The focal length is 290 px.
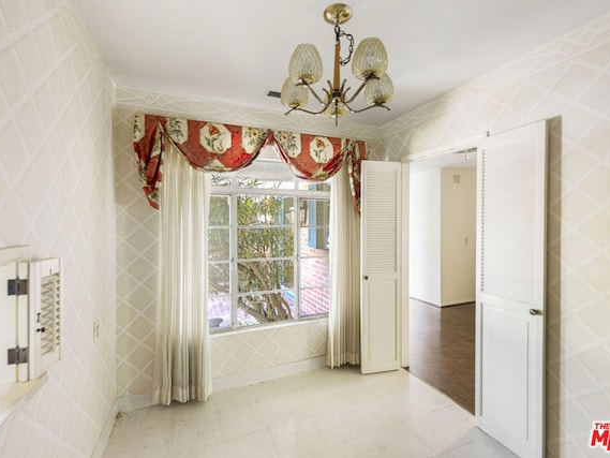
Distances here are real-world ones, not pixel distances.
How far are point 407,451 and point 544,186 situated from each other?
1.89m

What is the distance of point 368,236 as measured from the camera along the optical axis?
9.37ft

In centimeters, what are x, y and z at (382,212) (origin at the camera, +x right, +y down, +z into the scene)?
(76, -16, 290)

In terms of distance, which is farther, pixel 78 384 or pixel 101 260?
pixel 101 260

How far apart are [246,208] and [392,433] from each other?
2.18 metres

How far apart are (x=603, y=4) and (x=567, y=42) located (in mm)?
230

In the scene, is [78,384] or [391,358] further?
[391,358]

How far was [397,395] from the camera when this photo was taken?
2533 mm

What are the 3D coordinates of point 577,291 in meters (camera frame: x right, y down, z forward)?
(1.55, 0.36, 1.69)

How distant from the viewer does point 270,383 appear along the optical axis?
272 centimetres

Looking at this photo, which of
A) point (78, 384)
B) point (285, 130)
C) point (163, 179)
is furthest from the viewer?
point (285, 130)

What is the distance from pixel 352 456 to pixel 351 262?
164cm

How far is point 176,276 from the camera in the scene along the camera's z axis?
2.35 metres

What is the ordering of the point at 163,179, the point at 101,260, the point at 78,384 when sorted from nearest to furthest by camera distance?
the point at 78,384
the point at 101,260
the point at 163,179

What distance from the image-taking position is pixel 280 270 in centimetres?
300

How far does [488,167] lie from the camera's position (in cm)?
211

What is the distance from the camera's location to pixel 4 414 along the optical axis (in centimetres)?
83

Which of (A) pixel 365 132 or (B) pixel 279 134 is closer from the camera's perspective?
(B) pixel 279 134

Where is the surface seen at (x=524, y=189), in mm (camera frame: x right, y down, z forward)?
(1404, -254, 1885)

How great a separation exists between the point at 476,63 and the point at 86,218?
2709mm

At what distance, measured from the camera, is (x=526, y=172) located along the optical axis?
6.14 ft

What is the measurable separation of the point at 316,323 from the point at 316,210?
1.19m

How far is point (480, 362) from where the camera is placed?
7.04 ft
